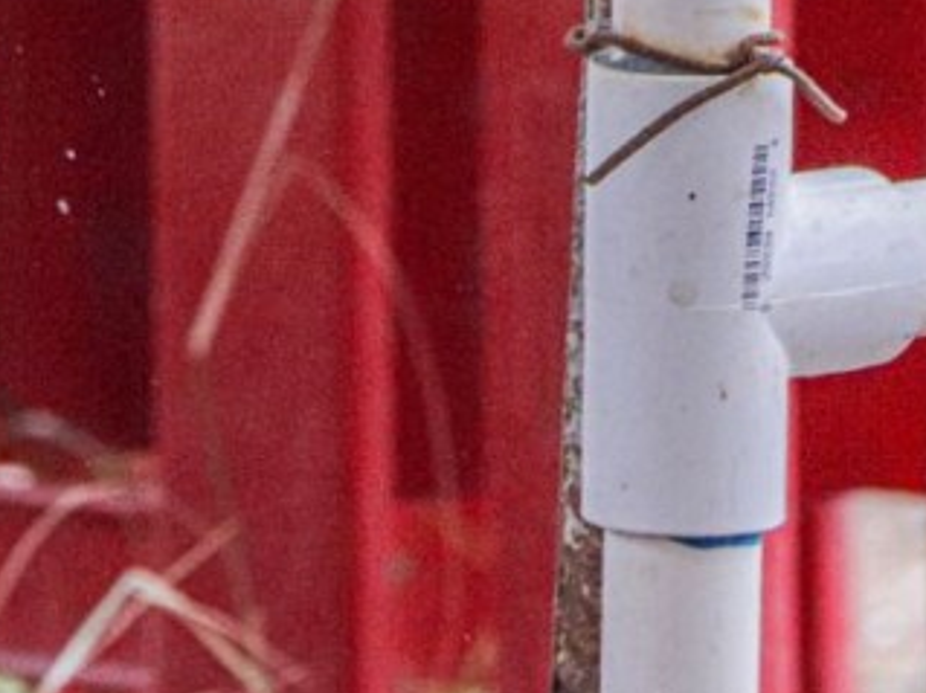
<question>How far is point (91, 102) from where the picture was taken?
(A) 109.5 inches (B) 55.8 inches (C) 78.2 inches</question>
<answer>(B) 55.8 inches</answer>
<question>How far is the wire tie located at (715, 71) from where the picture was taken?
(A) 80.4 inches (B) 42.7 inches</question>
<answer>(B) 42.7 inches</answer>
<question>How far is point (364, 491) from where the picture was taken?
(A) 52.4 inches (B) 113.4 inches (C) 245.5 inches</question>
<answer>(A) 52.4 inches</answer>
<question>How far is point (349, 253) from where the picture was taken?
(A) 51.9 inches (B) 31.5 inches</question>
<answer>(A) 51.9 inches</answer>
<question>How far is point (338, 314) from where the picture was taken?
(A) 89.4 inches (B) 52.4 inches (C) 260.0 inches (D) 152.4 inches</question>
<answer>(B) 52.4 inches</answer>
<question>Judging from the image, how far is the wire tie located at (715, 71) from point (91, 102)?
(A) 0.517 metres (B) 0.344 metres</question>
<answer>(B) 0.344 metres</answer>
